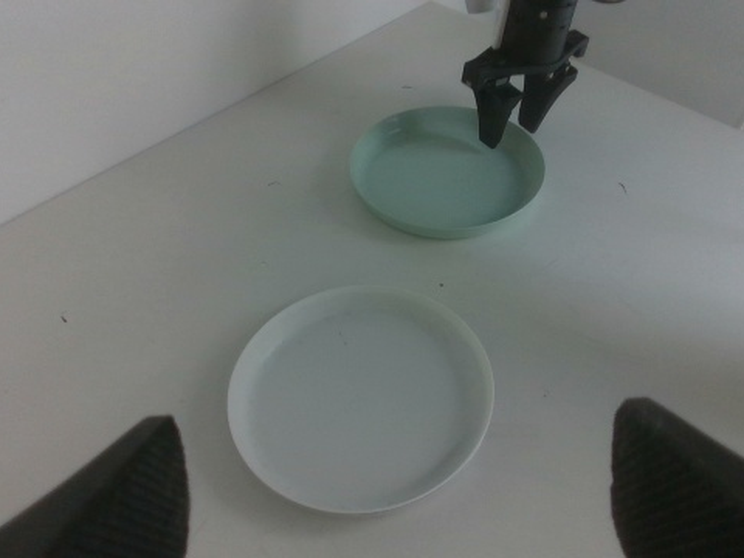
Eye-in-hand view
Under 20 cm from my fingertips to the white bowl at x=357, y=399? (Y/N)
N.
